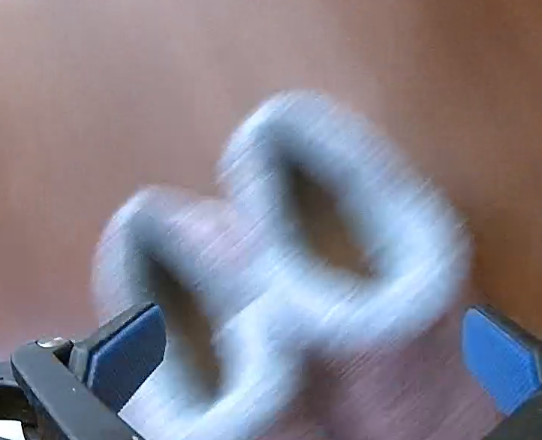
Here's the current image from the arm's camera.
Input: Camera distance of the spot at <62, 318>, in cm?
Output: 41.3
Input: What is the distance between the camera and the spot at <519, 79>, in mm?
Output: 413
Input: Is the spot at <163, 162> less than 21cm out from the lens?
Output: no
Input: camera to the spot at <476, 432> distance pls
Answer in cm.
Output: 35.2
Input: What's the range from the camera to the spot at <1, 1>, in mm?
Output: 452
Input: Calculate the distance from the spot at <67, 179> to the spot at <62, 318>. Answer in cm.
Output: 11.0
